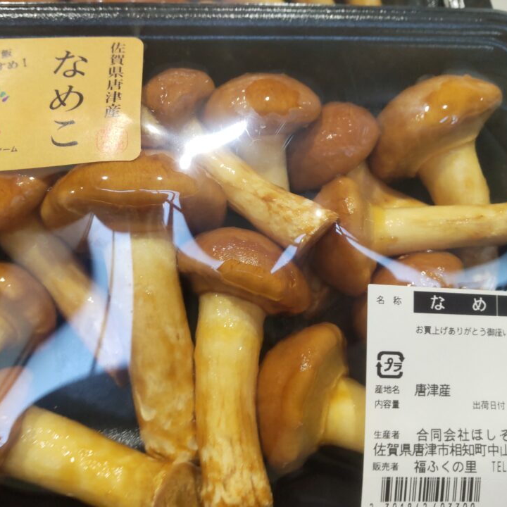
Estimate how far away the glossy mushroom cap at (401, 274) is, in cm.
13.8
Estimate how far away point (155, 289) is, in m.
0.10
